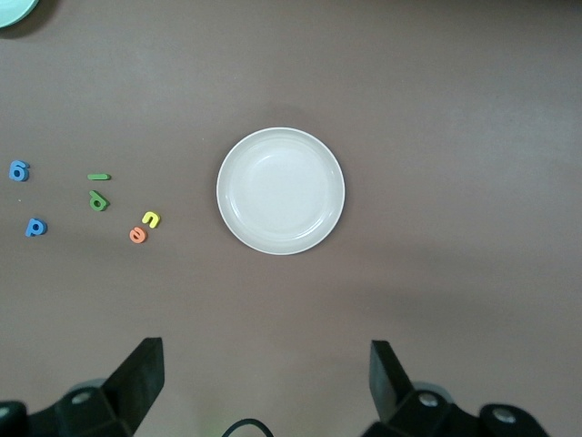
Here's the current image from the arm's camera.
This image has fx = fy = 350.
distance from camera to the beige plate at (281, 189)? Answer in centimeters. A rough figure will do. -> 57
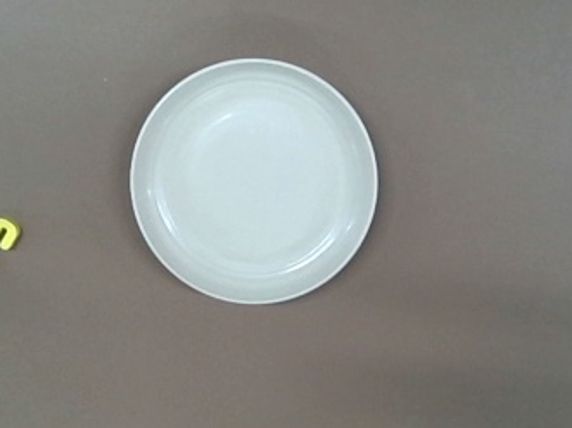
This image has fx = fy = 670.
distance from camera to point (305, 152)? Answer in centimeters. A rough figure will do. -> 55
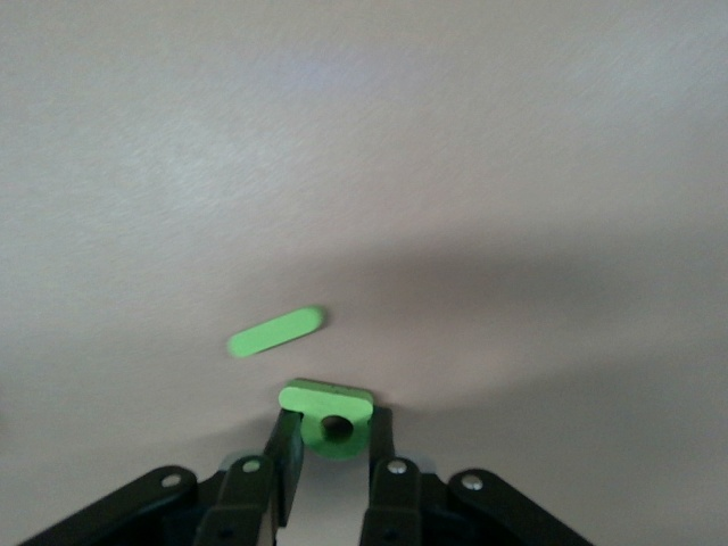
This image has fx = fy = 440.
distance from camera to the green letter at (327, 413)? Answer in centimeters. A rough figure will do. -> 15
